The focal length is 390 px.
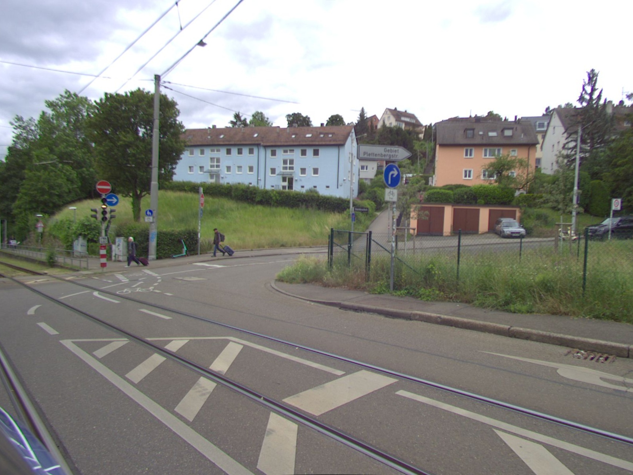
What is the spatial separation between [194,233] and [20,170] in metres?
53.1

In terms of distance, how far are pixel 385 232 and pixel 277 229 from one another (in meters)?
10.8

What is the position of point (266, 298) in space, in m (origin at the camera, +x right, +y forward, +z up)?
(-1.28, 10.21, -1.52)

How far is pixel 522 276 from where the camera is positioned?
8.11 meters

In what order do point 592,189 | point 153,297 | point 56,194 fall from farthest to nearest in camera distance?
point 56,194 → point 592,189 → point 153,297

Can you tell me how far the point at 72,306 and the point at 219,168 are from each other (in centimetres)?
5617

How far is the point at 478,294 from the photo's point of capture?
8388 millimetres

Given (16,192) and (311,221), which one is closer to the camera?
(311,221)

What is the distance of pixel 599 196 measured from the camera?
33.9m

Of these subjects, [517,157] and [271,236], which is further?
[517,157]

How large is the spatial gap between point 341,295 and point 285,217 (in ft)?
98.8

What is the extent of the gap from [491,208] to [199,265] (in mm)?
26593

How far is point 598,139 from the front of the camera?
4218cm

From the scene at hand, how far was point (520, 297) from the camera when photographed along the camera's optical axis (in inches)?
308

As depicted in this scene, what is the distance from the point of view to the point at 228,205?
143 feet

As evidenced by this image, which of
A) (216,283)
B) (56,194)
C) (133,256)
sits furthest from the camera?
(56,194)

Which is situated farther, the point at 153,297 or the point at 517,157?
the point at 517,157

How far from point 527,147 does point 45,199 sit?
6384 cm

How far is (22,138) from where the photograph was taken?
6168cm

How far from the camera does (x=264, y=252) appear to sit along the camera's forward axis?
25.6m

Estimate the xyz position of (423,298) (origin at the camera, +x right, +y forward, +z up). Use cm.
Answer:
(245, 888, -135)

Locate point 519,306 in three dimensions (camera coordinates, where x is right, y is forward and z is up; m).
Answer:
(3.93, 7.48, -1.29)

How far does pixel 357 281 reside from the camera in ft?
36.4
